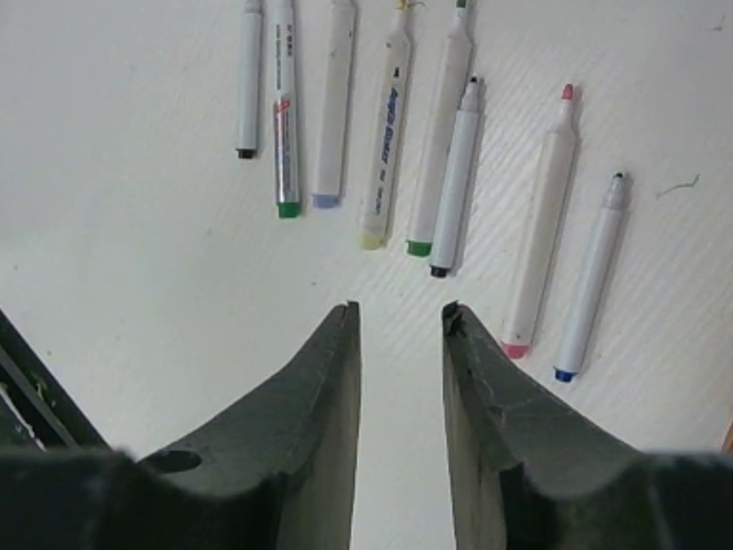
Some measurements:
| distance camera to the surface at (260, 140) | 36.8 cm |
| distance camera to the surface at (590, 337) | 29.3 cm |
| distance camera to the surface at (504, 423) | 8.8 cm |
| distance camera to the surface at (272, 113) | 36.3 cm |
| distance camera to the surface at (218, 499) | 4.5 cm |
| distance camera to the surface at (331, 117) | 33.7 cm |
